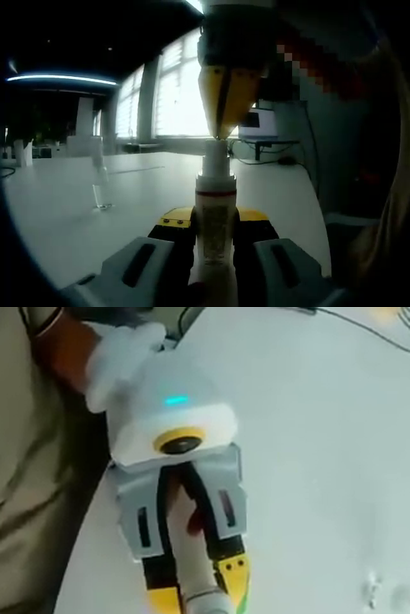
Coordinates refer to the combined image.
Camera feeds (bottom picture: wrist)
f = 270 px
Query: Judging by depth only, is the pump bottle near column 190, row 557 nearer to the viewer than pixel column 148, row 539? (Y/N)
Result: N
Query: For the log: distance between the pump bottle near column 190, row 557 and the table near column 343, row 468, in inches?
Result: 7.8 inches
Query: From the camera, how far is pixel column 162, row 460, in inches?
Result: 6.8 inches
Query: What's the range from the camera to the table near column 343, row 468, in inches?
Result: 11.2 inches
Query: Work out how far pixel column 58, row 550 is from the camera's viewpoint. (in inches)
Result: 9.6 inches
Query: Which one is farther, camera-wise: pixel column 90, row 405 or pixel column 288, row 339?
Result: Pixel column 288, row 339
Query: What is the distance between the camera and pixel column 104, row 592, in inches?
Result: 8.0 inches
Query: How far from the camera would you say pixel column 271, row 430 is, in inches?
Result: 11.2 inches
